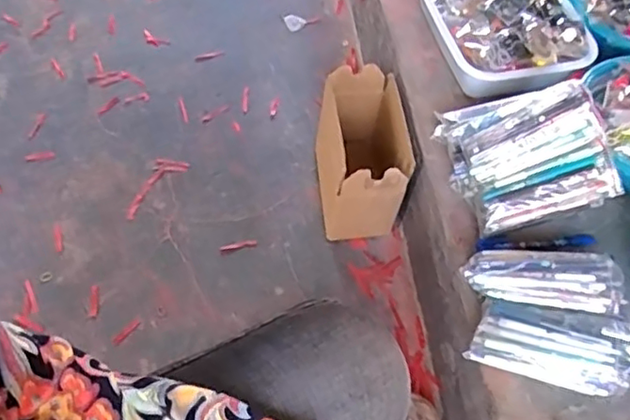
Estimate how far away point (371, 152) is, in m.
0.921
